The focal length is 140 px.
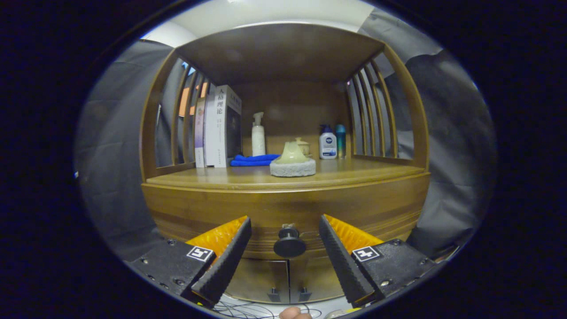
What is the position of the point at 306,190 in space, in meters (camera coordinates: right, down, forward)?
(0.021, 0.036, 0.151)

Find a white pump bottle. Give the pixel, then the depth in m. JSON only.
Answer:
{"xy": [258, 135], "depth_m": 0.448}

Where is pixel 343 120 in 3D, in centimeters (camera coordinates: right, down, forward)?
(21.4, -18.0, 49.5)

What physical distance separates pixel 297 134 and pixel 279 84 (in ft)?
0.797

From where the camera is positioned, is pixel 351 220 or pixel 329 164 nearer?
pixel 351 220

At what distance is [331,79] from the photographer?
44.1 centimetres

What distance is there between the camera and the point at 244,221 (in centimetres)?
13.1

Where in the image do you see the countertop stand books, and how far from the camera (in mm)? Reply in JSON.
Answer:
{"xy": [219, 128], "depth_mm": 328}

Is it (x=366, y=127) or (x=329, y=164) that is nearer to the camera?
(x=329, y=164)

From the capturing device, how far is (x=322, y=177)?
0.609 feet

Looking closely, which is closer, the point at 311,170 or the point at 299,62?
the point at 311,170

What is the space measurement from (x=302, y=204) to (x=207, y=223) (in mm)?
128

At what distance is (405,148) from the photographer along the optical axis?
61.2 centimetres

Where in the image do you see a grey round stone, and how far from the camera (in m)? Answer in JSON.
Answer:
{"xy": [293, 166], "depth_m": 0.197}

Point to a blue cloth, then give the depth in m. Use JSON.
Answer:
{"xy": [253, 159], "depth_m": 0.358}

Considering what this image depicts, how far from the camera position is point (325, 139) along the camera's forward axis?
1.523 feet

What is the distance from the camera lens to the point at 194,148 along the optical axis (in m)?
0.337

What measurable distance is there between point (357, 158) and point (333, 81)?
35.9 centimetres

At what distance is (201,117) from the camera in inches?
12.70

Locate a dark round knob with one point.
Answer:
(289, 242)

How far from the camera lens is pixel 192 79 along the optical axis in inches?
10.73

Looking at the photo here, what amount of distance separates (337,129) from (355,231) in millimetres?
449
